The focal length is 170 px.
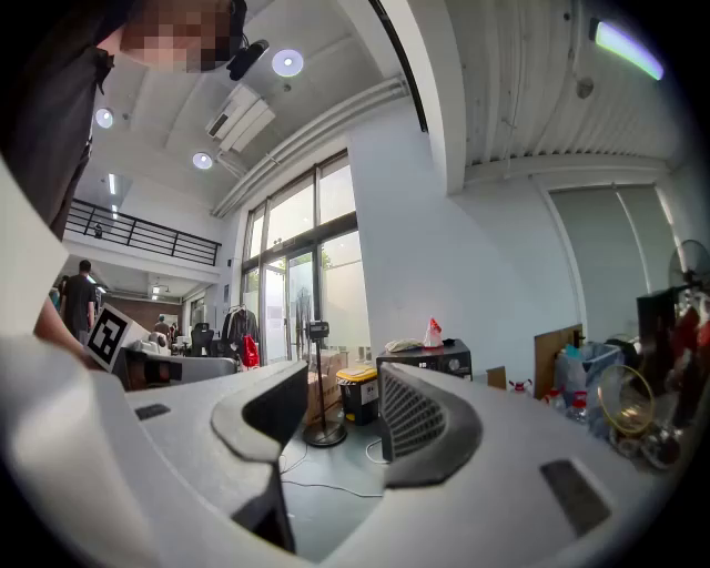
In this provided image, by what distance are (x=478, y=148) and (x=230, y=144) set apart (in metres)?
4.565

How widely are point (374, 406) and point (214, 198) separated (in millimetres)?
6378

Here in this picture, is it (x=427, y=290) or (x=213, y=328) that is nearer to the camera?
(x=427, y=290)

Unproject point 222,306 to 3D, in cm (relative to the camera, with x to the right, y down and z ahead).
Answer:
(-335.4, 62.4, 379.1)

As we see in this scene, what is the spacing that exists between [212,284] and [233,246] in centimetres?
156.4

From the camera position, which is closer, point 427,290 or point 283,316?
point 427,290

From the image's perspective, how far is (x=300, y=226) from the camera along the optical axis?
3.154m

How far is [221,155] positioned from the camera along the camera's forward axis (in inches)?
110.68

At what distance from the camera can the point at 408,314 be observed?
5.687 feet

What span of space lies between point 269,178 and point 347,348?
4.228 m

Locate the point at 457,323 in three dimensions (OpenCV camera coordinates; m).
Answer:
(1.083, 0.405, 1.490)

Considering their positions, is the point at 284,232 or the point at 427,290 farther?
the point at 284,232

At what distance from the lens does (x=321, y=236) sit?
9.137 feet

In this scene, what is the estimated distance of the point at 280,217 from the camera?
356.1 centimetres

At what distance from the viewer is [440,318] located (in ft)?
5.163

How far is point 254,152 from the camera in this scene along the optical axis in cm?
303.4

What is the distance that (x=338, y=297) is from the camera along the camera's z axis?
2.551 meters
